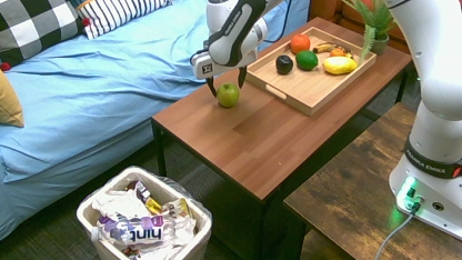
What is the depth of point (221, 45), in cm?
109.4
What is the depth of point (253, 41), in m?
1.135
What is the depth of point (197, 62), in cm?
126.2
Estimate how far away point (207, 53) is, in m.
1.274
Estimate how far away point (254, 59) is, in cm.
134.1
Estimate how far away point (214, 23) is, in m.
1.187
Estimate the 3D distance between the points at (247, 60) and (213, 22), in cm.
19.9
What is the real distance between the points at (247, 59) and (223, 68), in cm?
7.6
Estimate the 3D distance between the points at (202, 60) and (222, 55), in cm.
17.2
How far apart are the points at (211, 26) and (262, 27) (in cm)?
14.2
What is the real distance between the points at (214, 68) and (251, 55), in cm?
11.9
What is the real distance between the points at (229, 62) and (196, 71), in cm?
19.5
